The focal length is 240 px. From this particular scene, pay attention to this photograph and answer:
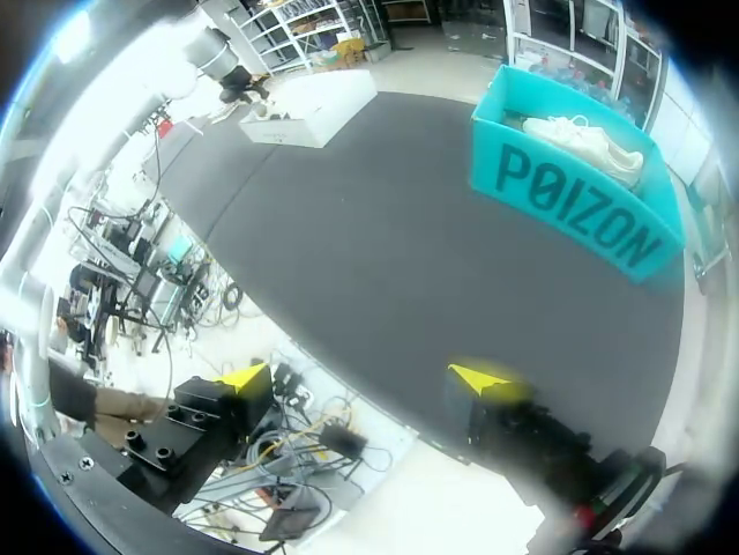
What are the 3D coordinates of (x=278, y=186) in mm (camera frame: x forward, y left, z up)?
(561, 210, 236)

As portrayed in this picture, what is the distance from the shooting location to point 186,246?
1.745 metres

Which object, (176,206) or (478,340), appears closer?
(478,340)

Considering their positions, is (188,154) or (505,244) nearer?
(505,244)

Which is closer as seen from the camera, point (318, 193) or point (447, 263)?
point (447, 263)

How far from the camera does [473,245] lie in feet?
1.183

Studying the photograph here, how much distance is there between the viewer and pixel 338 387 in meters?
0.989

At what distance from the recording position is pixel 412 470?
832mm

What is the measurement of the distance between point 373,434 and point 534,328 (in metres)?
0.848

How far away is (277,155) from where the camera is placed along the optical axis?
0.626 metres

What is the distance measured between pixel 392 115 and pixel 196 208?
0.713 metres

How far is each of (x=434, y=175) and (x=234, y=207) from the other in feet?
1.731

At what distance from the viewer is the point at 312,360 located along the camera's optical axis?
1.068 meters

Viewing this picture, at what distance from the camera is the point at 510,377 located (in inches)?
10.96

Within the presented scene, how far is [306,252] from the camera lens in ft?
1.501

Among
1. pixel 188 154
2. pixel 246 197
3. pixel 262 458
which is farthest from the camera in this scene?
pixel 188 154

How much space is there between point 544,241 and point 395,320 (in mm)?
288

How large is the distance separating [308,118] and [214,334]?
5.051 ft

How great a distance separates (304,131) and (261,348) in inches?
46.32

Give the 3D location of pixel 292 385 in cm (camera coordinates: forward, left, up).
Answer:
(101.0, 31.5, -48.0)

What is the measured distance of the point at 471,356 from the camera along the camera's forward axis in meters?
0.308

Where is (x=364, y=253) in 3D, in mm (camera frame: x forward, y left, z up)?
(416, -4, 45)

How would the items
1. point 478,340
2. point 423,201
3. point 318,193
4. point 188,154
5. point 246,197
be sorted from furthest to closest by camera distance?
point 188,154 > point 246,197 > point 318,193 > point 423,201 > point 478,340
